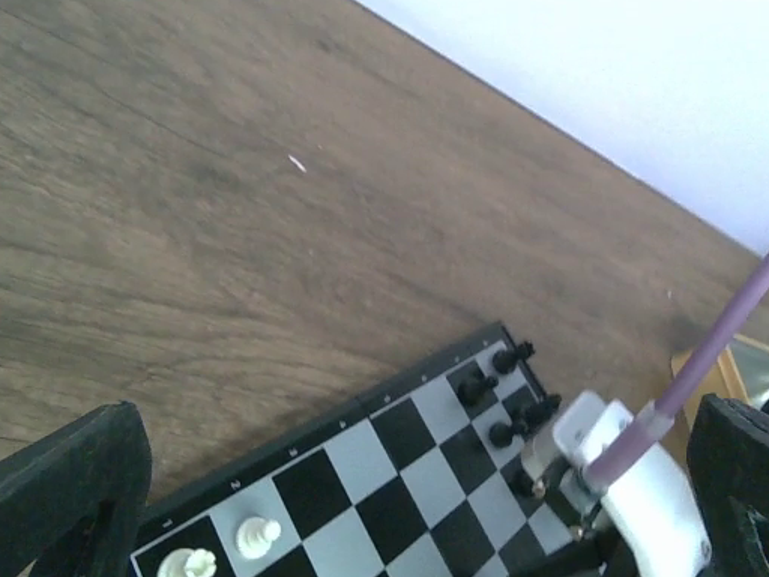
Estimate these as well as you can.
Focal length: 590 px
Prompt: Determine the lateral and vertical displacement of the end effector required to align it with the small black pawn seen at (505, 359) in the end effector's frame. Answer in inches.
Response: right by 2.3 and down by 6.9

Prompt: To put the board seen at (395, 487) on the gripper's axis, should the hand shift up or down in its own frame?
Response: down

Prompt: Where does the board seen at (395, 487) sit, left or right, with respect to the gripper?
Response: left

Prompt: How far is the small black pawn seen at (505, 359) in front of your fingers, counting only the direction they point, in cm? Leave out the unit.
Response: 24.4

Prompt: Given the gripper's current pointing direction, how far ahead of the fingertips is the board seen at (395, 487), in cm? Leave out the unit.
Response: 14.6

